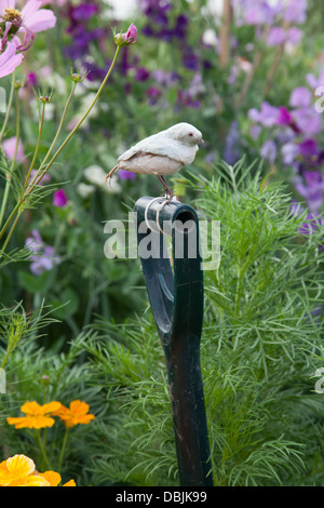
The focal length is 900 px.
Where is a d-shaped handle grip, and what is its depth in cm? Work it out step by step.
Position in the image: (177, 322)
Endpoints: (162, 199), (199, 484)
Apparent size = √((199 - 162)² + (484 - 199)²) = 287 px
True size ≈ 34.0 cm
Depth = focal length × true size / apparent size = 900 × 34.0 / 287 = 106.6 cm
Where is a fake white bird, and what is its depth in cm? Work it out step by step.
Position in the image: (162, 152)
Endpoints: (106, 176), (201, 136)
Apparent size = √((201 - 106)² + (176 - 136)²) = 103 px
True size ≈ 11.8 cm
Depth = focal length × true size / apparent size = 900 × 11.8 / 103 = 103.1 cm
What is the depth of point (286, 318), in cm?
118.0
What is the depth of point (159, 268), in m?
1.136
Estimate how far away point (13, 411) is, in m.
1.335
